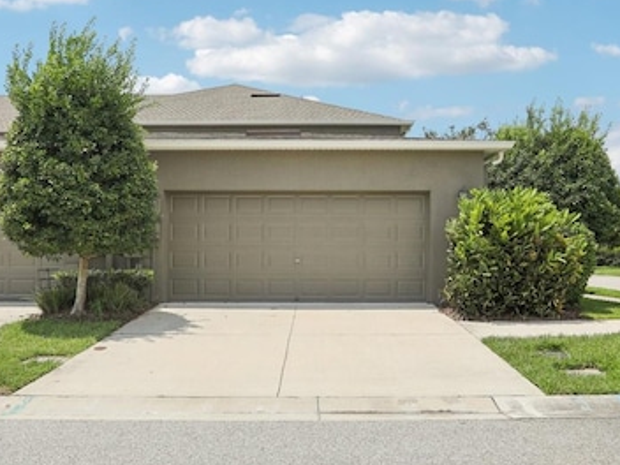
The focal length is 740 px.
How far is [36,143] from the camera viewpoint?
11.4 meters

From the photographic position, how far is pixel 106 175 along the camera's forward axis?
37.7 feet

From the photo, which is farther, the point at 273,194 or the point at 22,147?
the point at 273,194

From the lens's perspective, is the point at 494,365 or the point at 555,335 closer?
the point at 494,365

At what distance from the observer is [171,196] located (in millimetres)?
14569

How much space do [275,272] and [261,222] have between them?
1012 mm

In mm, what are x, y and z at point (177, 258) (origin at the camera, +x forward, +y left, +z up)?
(14603, 2630, -500)

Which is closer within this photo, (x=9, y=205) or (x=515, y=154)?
(x=9, y=205)

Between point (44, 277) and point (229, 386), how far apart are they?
27.4ft

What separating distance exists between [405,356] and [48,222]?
590cm

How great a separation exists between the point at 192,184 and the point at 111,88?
3048 millimetres

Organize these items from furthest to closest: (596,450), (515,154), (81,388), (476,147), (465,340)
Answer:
(515,154), (476,147), (465,340), (81,388), (596,450)

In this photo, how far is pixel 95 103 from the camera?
1139 centimetres

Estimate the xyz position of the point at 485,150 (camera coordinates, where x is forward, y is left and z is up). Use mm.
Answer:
(14194, -3387, 1587)

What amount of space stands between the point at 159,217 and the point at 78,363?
5397 millimetres

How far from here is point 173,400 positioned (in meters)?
7.06

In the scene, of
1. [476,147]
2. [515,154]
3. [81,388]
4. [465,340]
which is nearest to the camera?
[81,388]

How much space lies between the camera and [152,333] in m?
10.7

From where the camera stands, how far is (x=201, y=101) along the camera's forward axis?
66.8 feet

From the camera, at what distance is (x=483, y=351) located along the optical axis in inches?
370

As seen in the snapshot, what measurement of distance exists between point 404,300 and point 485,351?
5.15 meters

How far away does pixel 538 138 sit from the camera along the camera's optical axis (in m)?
16.5

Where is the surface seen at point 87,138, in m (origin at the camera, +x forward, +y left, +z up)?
(11.44, 3.47, 1.47)
